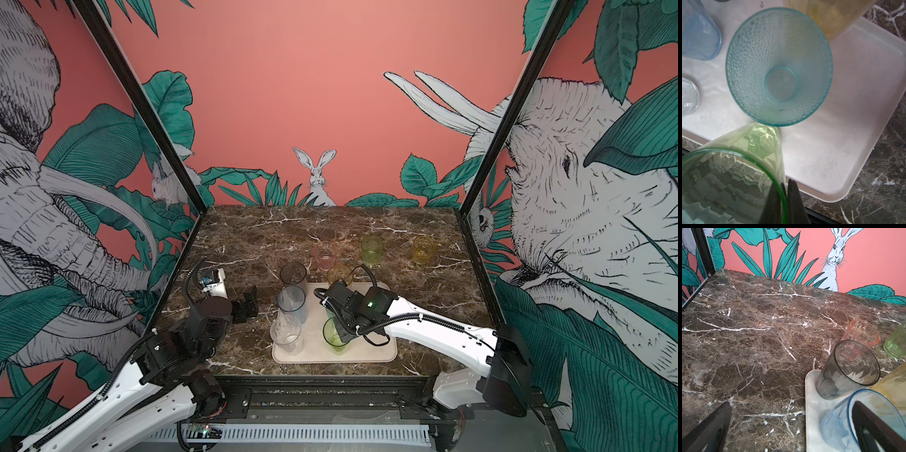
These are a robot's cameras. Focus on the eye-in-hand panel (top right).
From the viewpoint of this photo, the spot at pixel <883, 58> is 22 centimetres away.
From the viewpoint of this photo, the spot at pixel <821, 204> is 24 centimetres away.
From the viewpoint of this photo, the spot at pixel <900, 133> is 24 centimetres away.
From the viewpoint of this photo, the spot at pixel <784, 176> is 10 centimetres away.
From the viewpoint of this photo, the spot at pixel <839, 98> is 22 centimetres away.
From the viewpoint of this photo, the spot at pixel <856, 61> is 21 centimetres away.
